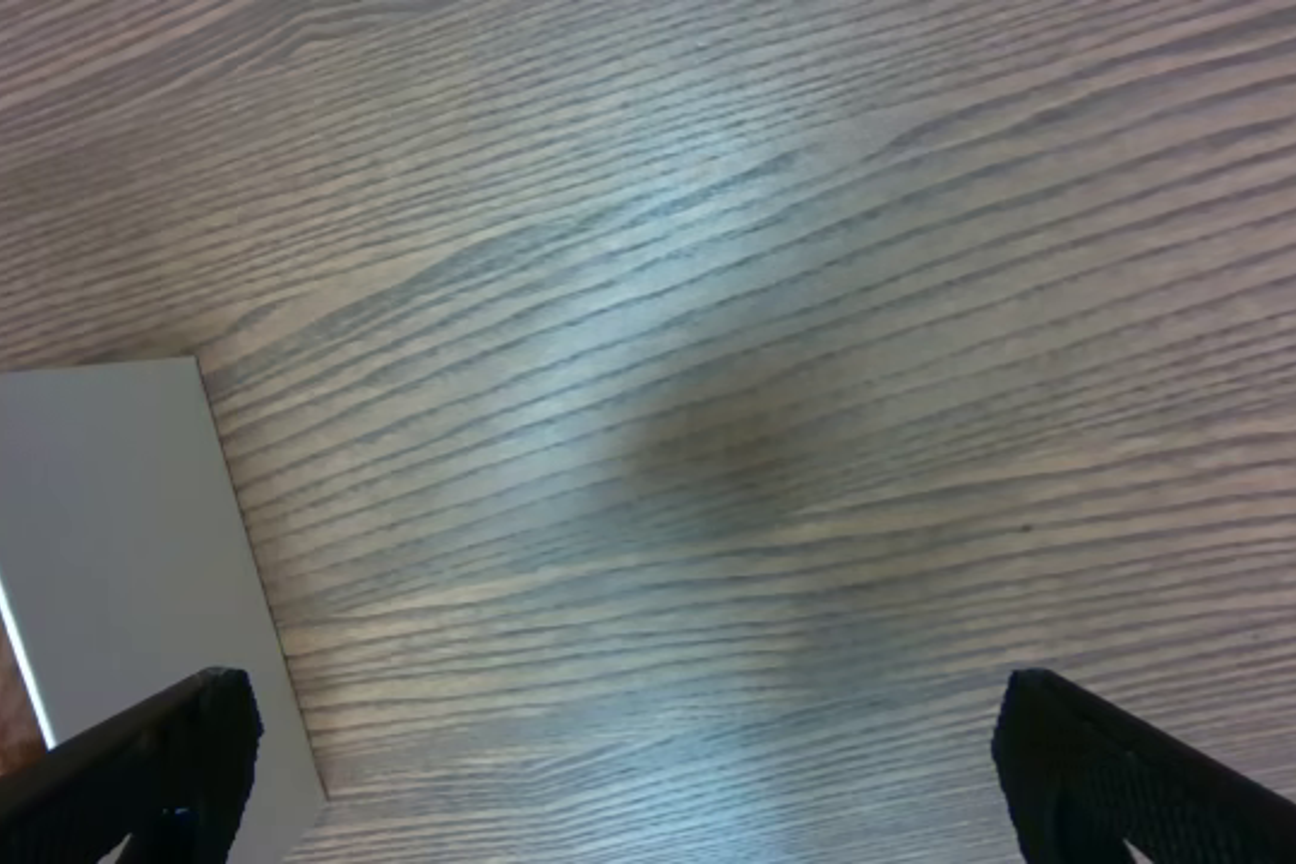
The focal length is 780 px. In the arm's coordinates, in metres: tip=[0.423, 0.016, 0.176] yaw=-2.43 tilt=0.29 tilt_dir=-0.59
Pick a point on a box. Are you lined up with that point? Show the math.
Box: at (80, 447)
Going straight down, the gripper lands at: (659, 452)
Error right in the picture ≈ -0.167 m
Error up in the picture ≈ 0.010 m
Picture right, in the arm's axes = (cos(yaw), sin(yaw)) = (cos(-2.43), sin(-2.43)) = (-0.757, -0.653)
Picture up, in the arm's axes = (-sin(yaw), cos(yaw)) = (0.653, -0.757)
Move = error right × picture right + error up × picture up = -0.167 × (-0.757, -0.653) + 0.010 × (0.653, -0.757) = (0.133, 0.101) m
New position = tip + move = (0.423, 0.016) + (0.133, 0.101) = (0.556, 0.117) m
Distance to move = √(0.133² + 0.101²) = 0.167 m
Lined up (within 0.02 m)? 0.167 ≥ 0.02, so no
